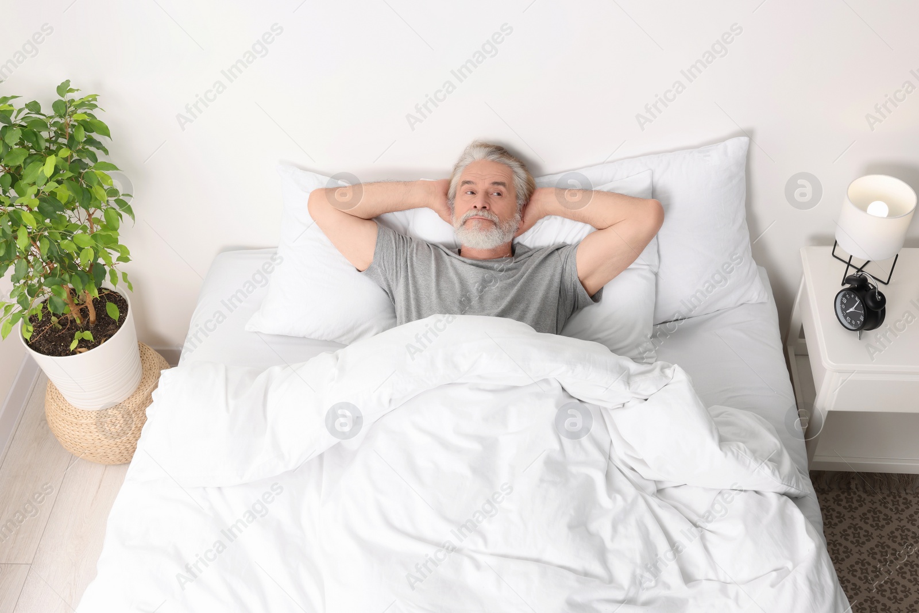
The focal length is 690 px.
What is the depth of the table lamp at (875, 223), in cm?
167.7
